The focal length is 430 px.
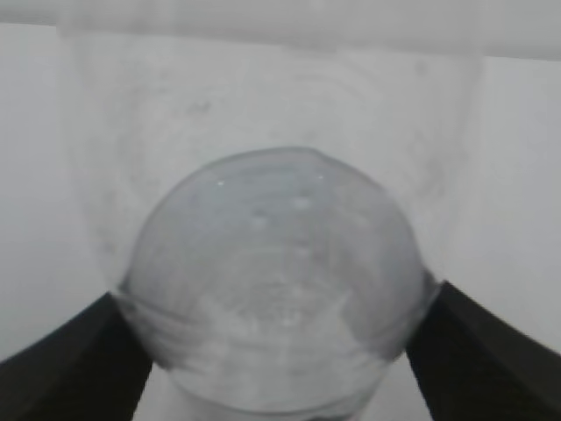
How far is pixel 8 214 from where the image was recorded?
272mm

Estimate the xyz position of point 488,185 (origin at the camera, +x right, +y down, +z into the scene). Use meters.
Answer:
(0.134, -0.006, 0.281)

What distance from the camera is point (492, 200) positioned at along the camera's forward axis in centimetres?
27.3

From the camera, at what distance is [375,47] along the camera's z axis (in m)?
0.377

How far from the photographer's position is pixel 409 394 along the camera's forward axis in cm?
20.5

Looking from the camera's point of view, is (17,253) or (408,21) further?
(408,21)

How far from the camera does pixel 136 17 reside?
40.5cm

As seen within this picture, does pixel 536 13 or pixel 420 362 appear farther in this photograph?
pixel 536 13

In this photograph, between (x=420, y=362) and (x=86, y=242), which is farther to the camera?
(x=86, y=242)

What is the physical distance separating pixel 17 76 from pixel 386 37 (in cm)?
31.4

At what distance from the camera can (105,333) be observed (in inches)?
3.32

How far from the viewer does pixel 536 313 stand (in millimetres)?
228

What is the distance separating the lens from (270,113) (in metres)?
0.326

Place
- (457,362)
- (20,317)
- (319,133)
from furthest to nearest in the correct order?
(319,133), (20,317), (457,362)

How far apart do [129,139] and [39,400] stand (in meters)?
0.266

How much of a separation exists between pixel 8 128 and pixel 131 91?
92 mm

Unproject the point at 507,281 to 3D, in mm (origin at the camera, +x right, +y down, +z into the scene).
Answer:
(124, 48, 239)

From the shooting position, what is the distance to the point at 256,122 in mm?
321

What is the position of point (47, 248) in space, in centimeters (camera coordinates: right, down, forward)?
(-13.9, 3.2, 25.7)

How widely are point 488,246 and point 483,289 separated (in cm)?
2.9

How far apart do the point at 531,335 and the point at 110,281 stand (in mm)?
226

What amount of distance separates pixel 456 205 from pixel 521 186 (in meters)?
0.048

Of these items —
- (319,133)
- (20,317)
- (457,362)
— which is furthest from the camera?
(319,133)
